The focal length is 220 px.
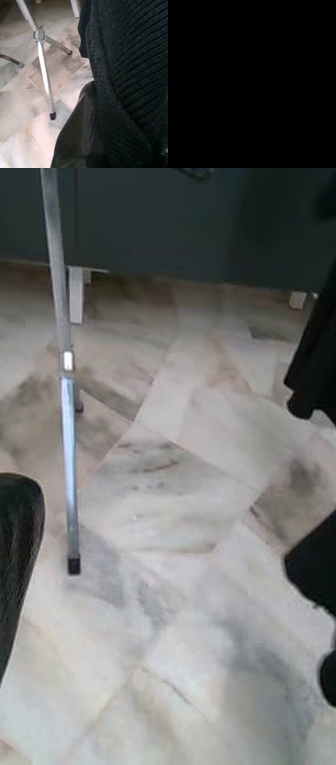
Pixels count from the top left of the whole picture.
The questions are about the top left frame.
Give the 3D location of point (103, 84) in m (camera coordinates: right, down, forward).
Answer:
(0.006, 0.000, 0.060)

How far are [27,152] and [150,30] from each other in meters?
0.909

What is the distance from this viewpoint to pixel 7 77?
1233mm

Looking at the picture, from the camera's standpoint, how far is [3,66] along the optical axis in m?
1.305

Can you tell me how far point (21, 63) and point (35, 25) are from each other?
424mm

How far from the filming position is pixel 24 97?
3.583 feet

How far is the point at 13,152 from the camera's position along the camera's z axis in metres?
0.893

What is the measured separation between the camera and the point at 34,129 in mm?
947

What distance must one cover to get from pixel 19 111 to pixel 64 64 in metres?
0.351

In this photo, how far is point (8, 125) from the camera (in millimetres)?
993

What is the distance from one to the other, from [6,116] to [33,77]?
262 millimetres

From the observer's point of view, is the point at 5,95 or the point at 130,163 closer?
the point at 130,163

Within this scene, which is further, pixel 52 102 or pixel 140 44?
pixel 52 102

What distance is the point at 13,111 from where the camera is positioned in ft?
3.420

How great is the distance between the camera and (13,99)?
3.604 feet

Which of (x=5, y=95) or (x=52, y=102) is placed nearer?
(x=52, y=102)

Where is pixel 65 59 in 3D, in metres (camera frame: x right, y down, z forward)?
(-0.103, -0.136, 1.221)
